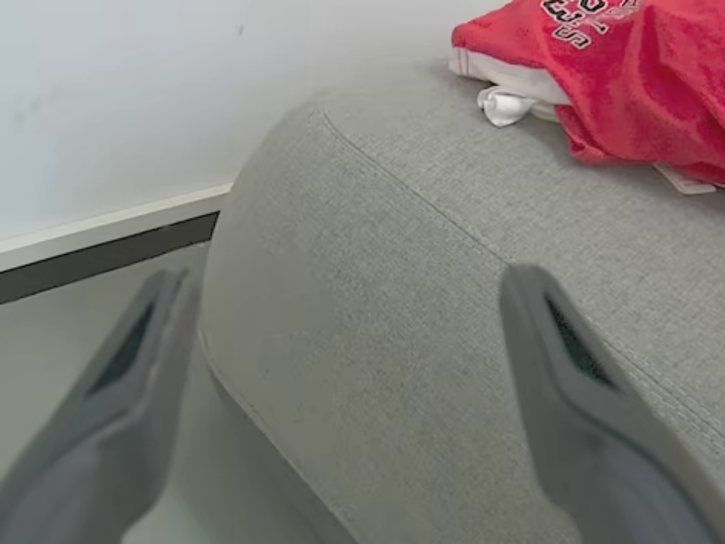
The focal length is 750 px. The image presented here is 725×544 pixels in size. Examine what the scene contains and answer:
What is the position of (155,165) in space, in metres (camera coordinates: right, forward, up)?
(-0.208, 0.739, 0.108)

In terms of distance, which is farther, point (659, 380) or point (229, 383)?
point (229, 383)

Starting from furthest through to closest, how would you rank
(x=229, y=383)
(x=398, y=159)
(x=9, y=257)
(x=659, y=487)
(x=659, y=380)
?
(x=9, y=257)
(x=229, y=383)
(x=398, y=159)
(x=659, y=380)
(x=659, y=487)

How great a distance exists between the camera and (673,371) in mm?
370

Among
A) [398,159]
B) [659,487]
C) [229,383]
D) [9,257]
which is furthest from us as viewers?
[9,257]

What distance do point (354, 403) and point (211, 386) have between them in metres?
0.269

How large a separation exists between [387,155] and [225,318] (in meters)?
0.177

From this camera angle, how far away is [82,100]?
0.630 m

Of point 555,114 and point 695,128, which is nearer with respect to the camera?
point 695,128

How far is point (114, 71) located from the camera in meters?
0.634

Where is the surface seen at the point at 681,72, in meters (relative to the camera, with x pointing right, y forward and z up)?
(0.173, 0.409, 0.109)

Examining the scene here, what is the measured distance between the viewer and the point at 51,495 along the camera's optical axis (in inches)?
2.81

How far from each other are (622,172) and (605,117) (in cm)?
3.7

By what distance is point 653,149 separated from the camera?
43.5 cm

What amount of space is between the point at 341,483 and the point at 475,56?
295 mm

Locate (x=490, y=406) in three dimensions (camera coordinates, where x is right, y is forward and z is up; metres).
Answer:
(0.066, 0.399, -0.070)

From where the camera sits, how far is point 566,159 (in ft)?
1.500

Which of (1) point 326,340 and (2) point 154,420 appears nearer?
(2) point 154,420

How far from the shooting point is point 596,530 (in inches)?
3.08

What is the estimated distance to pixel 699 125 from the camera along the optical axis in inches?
16.37

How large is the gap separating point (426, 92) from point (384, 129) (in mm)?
50

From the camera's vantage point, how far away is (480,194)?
433 millimetres

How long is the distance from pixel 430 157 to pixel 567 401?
37.6 centimetres
